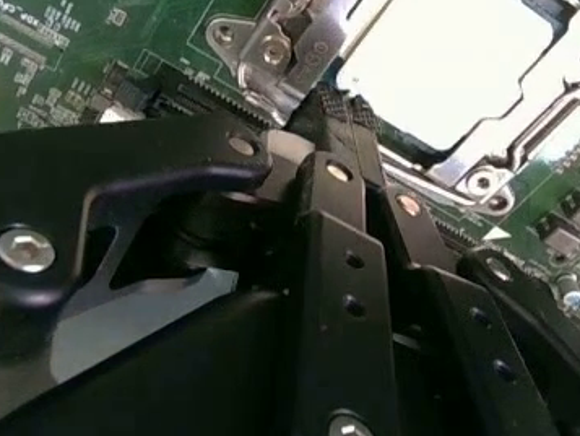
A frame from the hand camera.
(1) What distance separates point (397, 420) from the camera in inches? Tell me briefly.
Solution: Around 2.7 inches.
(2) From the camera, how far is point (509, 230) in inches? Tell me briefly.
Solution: Its depth is about 7.8 inches.
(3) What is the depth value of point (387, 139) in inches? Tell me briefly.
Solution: Maybe 6.9 inches.
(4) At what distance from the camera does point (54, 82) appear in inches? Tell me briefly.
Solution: Looks like 6.8 inches.
